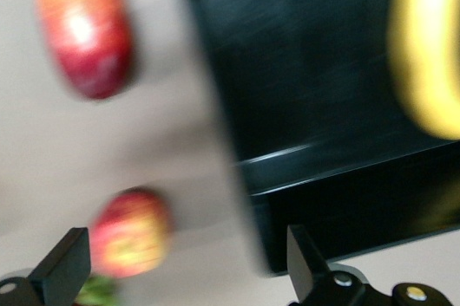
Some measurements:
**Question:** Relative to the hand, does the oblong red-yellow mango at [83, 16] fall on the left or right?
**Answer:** left

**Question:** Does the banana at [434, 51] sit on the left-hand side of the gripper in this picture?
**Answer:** no

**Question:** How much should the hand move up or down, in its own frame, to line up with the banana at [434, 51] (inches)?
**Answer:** 3.9 inches up

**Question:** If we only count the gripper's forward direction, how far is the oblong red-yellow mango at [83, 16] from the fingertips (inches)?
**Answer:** about 3.2 inches

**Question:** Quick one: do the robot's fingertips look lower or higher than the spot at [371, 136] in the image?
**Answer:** lower

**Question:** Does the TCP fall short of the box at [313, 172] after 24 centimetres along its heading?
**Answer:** no

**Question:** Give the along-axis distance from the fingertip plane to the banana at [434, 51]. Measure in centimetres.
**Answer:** about 13.0 centimetres

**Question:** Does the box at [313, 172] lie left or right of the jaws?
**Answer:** right

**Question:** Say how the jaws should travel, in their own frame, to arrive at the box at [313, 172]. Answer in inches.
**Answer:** 4.5 inches right, then 0.9 inches down, then 7.1 inches forward

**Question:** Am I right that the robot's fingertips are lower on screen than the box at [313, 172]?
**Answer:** yes

